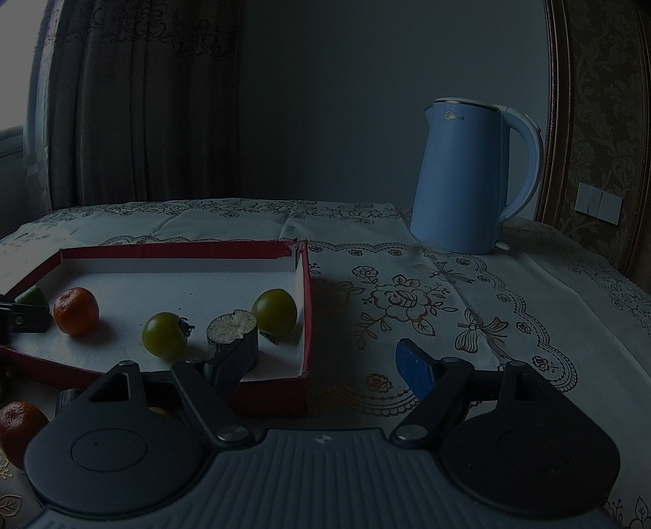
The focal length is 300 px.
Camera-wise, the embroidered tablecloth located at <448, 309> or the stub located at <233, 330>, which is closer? stub
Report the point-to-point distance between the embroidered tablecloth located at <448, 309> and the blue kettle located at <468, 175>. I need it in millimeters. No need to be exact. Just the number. 224
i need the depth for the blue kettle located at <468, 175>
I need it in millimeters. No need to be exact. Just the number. 389
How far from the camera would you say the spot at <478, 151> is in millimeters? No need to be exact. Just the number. 371
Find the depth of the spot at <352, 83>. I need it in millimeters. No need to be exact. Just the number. 1011
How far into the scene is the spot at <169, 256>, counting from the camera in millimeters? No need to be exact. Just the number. 308
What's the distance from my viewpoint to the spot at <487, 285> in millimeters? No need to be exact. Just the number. 330
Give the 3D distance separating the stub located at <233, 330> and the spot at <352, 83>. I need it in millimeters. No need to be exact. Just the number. 1132
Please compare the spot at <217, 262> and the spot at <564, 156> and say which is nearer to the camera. spot at <217, 262>
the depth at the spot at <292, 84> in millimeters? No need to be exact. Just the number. 1087
